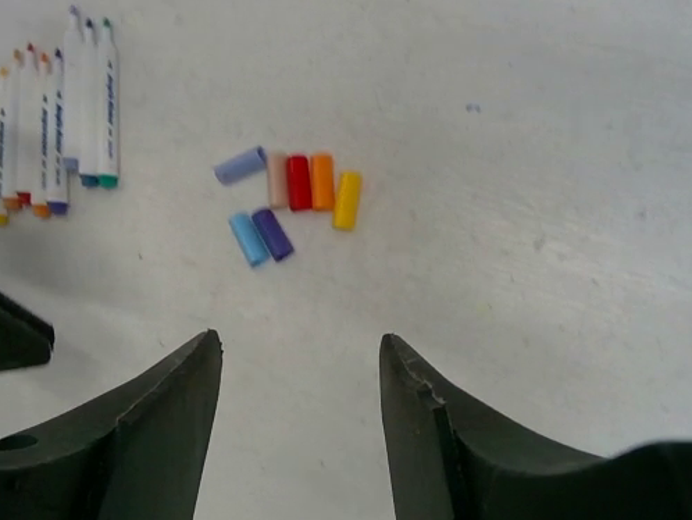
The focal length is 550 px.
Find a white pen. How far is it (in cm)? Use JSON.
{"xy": [109, 110], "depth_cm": 35.8}
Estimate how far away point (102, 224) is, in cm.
35.9
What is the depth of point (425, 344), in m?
0.286
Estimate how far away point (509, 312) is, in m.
0.272
